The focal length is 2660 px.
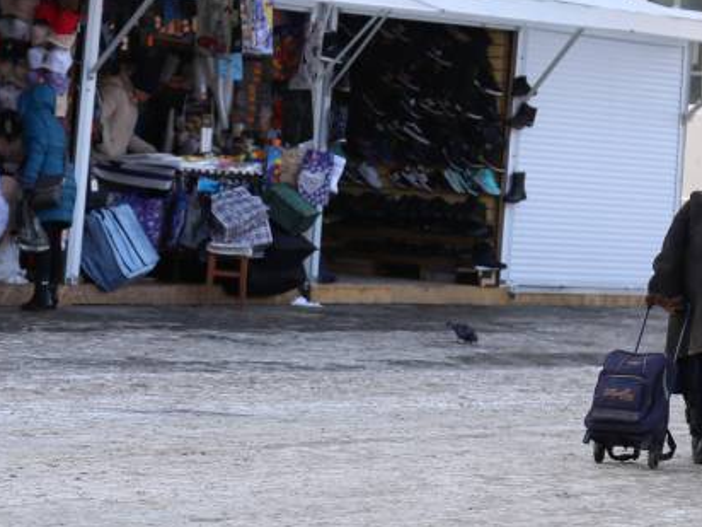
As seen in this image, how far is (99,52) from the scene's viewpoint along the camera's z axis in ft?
68.3

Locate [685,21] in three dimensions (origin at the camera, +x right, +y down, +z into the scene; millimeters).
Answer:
(3097, -2236, 24503)

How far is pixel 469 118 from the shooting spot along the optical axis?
79.5ft

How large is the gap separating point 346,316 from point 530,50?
3.85m

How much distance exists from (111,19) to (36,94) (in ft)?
5.46

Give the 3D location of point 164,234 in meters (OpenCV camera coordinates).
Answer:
(-1.51, -0.24, 21.60)

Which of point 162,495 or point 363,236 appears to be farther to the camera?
point 363,236

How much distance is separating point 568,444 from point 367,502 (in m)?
2.90

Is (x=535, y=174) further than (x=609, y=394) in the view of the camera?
Yes

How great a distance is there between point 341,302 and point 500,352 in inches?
161

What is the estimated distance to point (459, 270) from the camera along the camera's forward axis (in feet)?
80.9

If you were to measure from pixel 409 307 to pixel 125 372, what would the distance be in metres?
7.69

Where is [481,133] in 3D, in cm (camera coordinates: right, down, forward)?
(119, -118, 2424)

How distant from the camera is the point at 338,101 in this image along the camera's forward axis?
2389cm

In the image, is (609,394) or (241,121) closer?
(609,394)

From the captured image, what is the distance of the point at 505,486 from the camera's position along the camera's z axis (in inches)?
441

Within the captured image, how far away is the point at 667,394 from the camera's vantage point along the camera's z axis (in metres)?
12.2

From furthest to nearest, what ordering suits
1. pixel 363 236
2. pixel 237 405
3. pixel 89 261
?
pixel 363 236 > pixel 89 261 > pixel 237 405

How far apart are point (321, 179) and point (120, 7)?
2415mm

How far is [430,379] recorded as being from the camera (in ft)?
54.9

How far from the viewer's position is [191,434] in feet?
41.9

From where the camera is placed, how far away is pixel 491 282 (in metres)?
24.6

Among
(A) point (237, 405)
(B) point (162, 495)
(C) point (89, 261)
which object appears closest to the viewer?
(B) point (162, 495)
